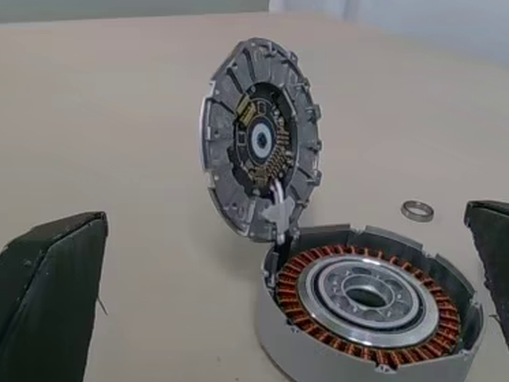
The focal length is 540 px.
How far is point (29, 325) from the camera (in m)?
0.067
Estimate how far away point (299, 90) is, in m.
0.247
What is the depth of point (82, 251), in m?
0.090
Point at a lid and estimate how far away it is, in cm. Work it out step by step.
Location: (258, 126)
Edge pixels: (261, 38), (261, 240)
Apparent span = 240 - 38 = 202 px
Real span: about 8.4 cm
Depth = focal length * real span / apparent span = 540 * 8.4 / 202 = 22.5 cm
